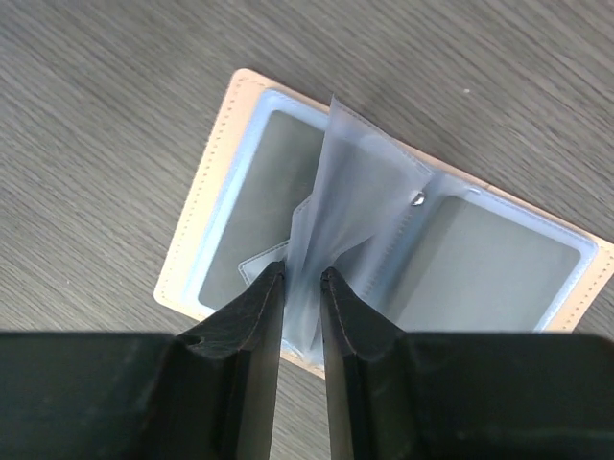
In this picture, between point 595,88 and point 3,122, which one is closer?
point 595,88

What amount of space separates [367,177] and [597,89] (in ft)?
0.274

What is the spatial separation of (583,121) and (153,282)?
0.593 ft

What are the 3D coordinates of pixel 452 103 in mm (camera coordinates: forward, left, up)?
(135, -52, 45)

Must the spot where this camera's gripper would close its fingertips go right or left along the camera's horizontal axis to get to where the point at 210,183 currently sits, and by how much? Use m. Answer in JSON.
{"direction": "left", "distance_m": 0.037}

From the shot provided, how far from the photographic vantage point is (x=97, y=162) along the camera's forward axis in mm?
157

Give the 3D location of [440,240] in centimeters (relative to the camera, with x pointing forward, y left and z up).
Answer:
(14.6, -5.1, -0.4)

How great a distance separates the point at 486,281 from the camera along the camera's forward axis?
0.483 ft

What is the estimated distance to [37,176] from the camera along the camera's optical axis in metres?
0.161

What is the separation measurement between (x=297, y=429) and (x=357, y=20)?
0.175 m

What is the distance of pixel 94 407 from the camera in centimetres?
3.0

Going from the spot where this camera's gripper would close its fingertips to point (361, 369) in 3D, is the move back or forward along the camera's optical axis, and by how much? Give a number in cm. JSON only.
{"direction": "back", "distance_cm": 10.4}

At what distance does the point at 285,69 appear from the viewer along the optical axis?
0.457 ft

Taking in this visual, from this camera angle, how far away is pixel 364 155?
5.59 inches

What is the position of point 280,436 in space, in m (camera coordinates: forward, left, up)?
(0.177, 0.013, -0.098)

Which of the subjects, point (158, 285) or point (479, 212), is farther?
point (158, 285)

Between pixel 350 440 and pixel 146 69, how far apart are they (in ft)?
0.480

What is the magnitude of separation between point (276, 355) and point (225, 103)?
0.309 ft

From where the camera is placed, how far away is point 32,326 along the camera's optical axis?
0.591 ft

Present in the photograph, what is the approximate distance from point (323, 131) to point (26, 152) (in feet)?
0.421

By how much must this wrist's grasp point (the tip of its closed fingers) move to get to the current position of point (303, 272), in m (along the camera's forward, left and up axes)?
(0.003, -0.001, 0.001)

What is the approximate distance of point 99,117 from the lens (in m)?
0.152

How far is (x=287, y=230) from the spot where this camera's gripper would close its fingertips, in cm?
1.9

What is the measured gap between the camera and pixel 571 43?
0.414 ft
